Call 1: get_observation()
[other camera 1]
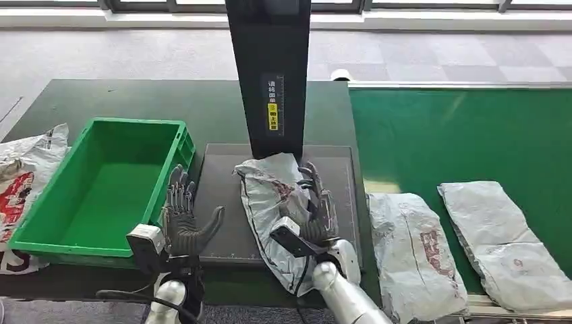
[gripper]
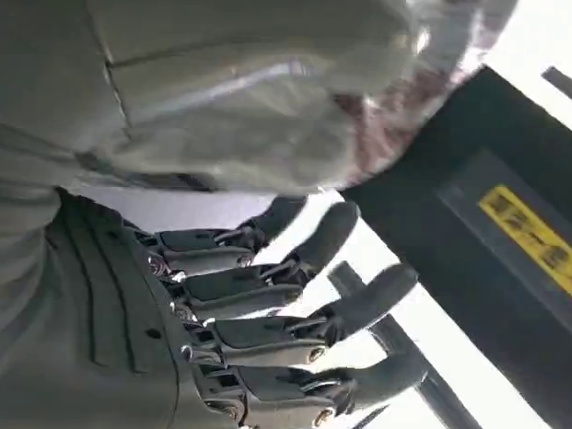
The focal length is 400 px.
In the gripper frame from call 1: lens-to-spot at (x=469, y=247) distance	263 mm
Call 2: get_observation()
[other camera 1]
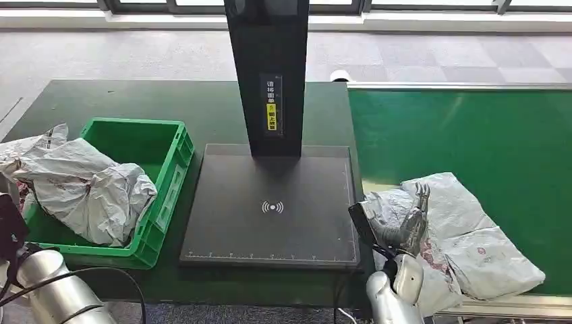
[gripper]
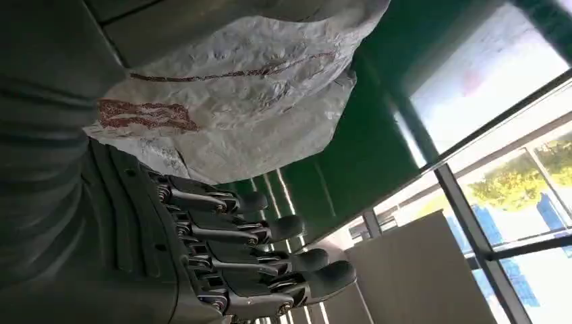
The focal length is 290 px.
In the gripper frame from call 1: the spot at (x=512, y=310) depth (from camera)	247 mm
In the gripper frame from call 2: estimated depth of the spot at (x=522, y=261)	2369 mm
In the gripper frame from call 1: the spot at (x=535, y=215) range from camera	248 mm
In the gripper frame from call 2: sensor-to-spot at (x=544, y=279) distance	2263 mm
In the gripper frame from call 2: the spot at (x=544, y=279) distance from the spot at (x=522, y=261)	168 mm
